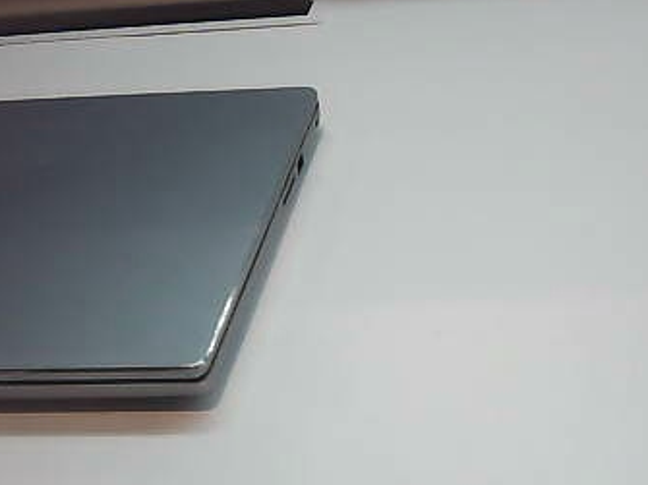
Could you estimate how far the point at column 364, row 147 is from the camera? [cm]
45.6cm

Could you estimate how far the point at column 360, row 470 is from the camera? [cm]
26.9cm

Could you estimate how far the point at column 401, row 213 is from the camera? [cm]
39.7cm

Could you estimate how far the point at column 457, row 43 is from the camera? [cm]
55.8cm

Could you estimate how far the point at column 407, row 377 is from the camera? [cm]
30.2cm

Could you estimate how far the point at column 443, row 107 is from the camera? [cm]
48.4cm

